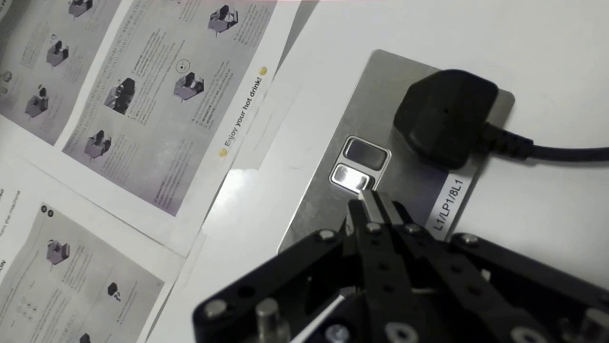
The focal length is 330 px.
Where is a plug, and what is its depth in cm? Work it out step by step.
Pixel: (445, 107)
Endpoints: (422, 160), (460, 70)
Apparent size = √((460 - 422)² + (160 - 70)²) = 98 px
Real size ≈ 5.1 cm
Depth = focal length × real size / apparent size = 330 × 5.1 / 98 = 17.2 cm
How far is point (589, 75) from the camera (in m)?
0.180
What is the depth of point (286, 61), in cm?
22.4
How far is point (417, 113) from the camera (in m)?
0.174
